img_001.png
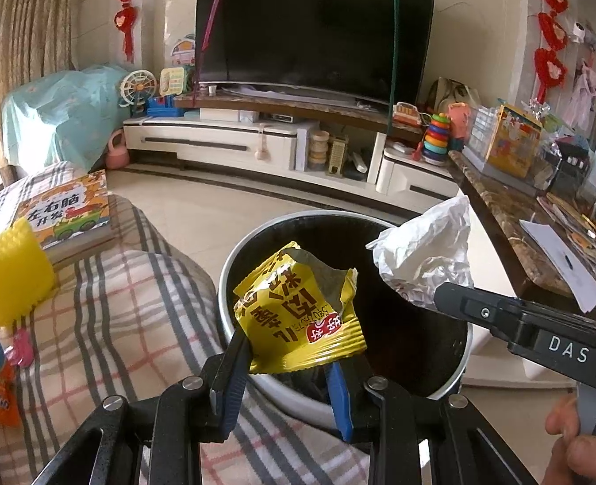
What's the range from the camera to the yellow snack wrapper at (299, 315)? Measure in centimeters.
The yellow snack wrapper at (299, 315) sits about 9.9 cm away.
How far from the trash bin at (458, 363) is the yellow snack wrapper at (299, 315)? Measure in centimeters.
approx 13.2 cm
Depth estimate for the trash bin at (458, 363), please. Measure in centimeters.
15.0 cm, roughly.
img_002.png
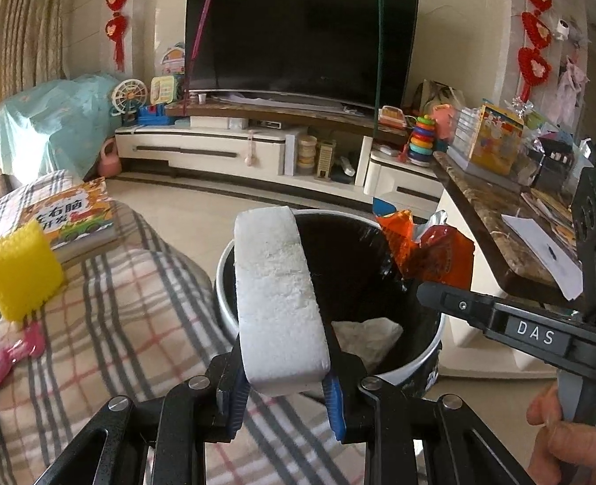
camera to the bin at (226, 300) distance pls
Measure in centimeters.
18.9 cm, roughly.
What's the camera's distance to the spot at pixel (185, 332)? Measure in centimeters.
Maybe 16.9 cm.
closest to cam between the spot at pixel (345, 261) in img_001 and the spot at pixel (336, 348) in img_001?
The spot at pixel (336, 348) in img_001, by the look of it.
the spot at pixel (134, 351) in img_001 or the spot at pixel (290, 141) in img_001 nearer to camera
the spot at pixel (134, 351) in img_001
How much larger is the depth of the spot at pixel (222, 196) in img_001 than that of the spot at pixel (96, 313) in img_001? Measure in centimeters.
Around 113.1 cm, I think.
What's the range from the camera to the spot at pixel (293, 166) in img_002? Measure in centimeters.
The depth is 131.9 cm.
